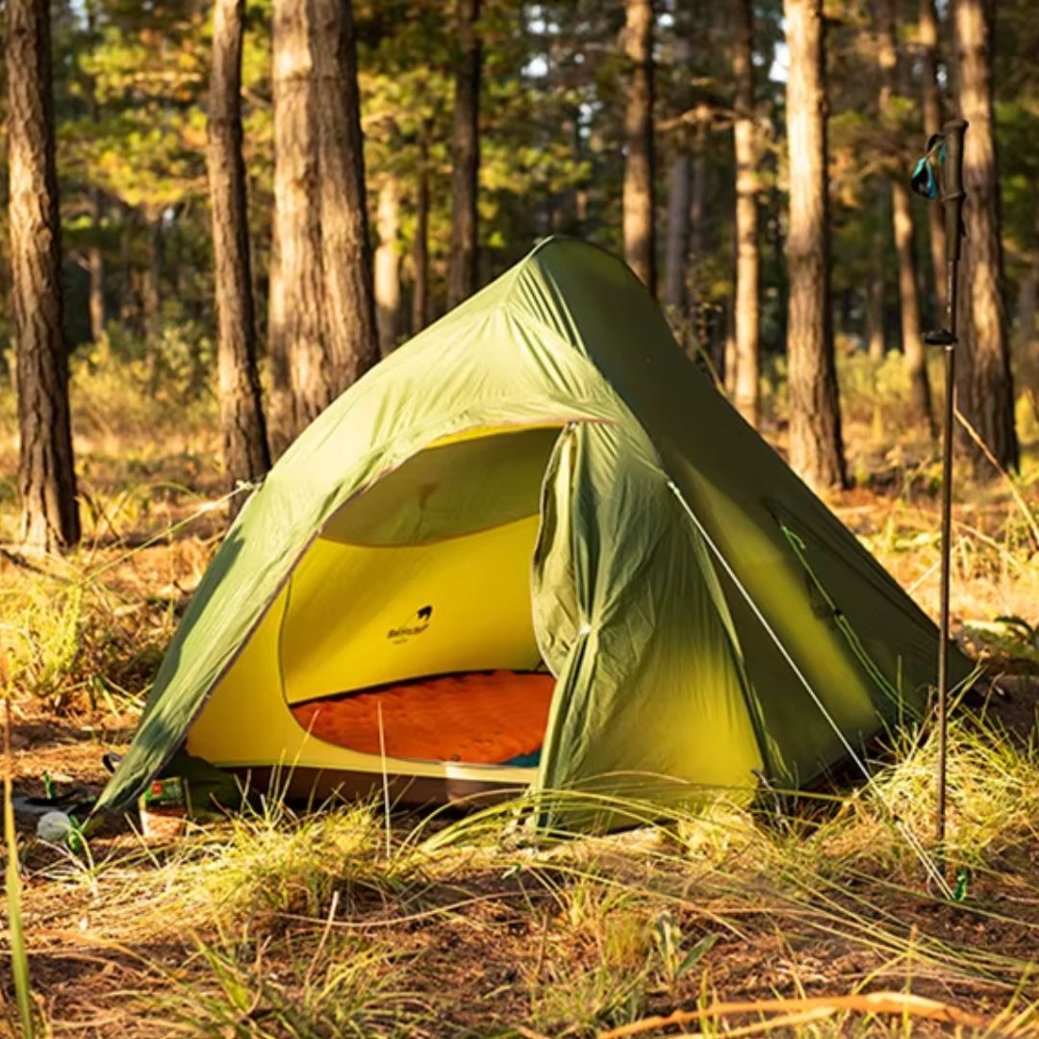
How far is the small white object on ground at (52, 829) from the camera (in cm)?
503.1
